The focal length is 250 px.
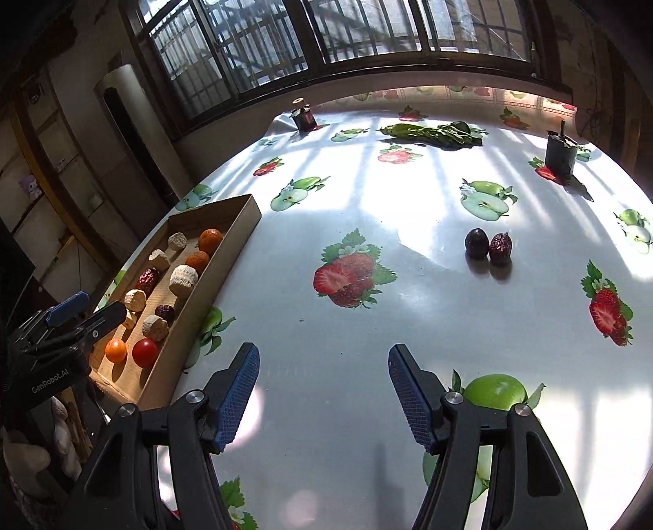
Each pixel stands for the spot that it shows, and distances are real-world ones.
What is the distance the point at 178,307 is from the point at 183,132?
2.059 metres

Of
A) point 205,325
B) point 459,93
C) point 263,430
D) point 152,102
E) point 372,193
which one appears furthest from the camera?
point 152,102

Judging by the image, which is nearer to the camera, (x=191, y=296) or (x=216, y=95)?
(x=191, y=296)

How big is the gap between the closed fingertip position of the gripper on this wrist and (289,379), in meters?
0.063

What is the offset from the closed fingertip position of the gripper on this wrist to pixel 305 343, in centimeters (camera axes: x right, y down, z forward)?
(-1.4, 1.2, 6.2)

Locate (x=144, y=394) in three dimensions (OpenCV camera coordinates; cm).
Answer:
(-14.9, 9.4, 15.4)

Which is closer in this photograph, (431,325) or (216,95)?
(431,325)

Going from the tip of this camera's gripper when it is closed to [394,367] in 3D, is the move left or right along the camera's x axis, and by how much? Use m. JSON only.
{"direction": "right", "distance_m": 0.031}

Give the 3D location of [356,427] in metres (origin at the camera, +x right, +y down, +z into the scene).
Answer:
(0.022, 0.093, 0.139)

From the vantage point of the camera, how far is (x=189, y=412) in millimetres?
64

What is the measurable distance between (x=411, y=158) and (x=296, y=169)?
0.666 ft

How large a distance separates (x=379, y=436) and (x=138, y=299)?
1.077ft

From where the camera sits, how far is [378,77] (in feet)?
2.928

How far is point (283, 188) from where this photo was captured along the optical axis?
38.3 centimetres

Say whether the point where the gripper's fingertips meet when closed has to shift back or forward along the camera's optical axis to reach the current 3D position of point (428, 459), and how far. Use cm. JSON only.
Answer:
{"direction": "back", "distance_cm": 1.8}

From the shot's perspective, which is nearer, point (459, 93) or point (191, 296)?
point (191, 296)

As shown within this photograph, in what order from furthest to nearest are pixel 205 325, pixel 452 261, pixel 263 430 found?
pixel 205 325 → pixel 452 261 → pixel 263 430

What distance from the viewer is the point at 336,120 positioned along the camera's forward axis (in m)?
0.596

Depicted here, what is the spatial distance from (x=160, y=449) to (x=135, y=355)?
10.0 centimetres

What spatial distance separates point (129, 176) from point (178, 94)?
81.5 cm

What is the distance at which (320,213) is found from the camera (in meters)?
0.299

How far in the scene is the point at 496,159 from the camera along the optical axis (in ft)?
0.946

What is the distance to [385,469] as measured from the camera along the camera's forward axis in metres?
0.116

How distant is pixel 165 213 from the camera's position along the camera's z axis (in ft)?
5.821

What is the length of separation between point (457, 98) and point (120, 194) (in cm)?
214.8

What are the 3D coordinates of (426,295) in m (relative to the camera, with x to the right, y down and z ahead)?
(0.082, 0.011, 0.186)

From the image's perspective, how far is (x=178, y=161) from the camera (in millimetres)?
1611
